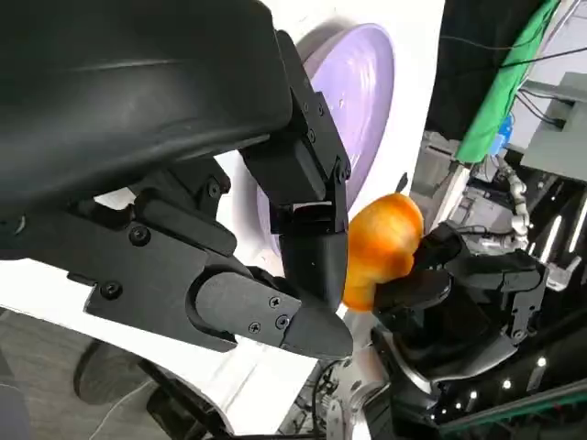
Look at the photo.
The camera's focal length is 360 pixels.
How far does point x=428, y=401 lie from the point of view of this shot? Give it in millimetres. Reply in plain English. That's 241 millimetres.
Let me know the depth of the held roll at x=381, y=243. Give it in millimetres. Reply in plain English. I'd say 216 millimetres.
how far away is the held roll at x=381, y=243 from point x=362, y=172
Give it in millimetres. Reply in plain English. Roughly 187 millimetres.
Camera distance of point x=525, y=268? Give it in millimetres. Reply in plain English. It's 220 millimetres away.
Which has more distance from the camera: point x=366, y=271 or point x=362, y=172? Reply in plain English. That would be point x=362, y=172.
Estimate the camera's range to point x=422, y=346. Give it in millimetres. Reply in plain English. Approximately 238 millimetres.
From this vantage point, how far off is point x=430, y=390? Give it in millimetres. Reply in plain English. About 238 millimetres from the camera.
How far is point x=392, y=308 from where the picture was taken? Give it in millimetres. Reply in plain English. 220 millimetres.
